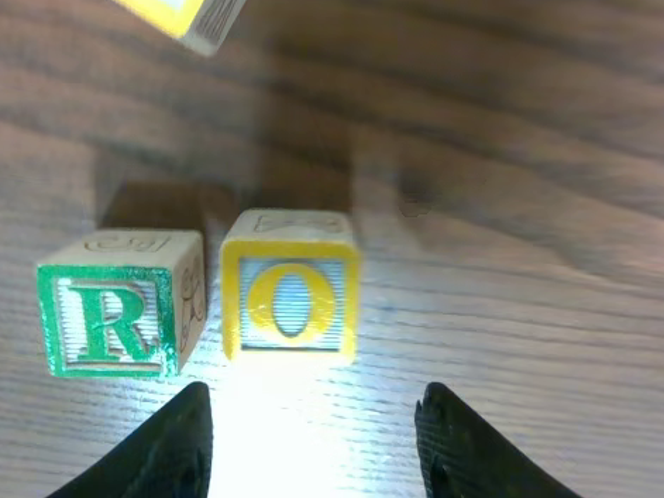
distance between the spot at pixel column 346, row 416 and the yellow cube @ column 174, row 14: 0.118 meters
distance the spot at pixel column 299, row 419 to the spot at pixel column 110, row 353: 0.065 meters
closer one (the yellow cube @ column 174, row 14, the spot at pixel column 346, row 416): the yellow cube @ column 174, row 14
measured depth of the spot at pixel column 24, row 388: 0.135 meters
